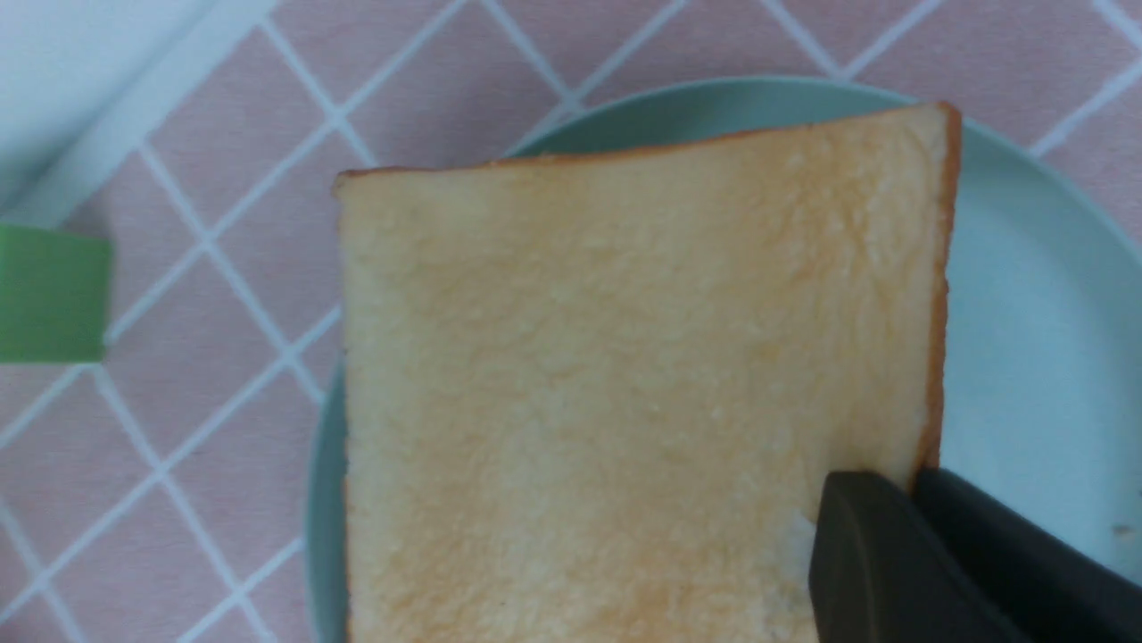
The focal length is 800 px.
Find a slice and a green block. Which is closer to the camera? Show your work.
Slice: at (624, 374), depth ≈ 11.6 cm
Green block: at (50, 290), depth ≈ 19.8 cm
Comparison: 11.6 < 19.8
Closer to the camera: slice
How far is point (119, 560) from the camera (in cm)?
21.6
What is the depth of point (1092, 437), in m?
0.16
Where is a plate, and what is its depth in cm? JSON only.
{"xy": [1027, 295], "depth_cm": 16.2}
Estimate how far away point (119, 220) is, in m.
0.22
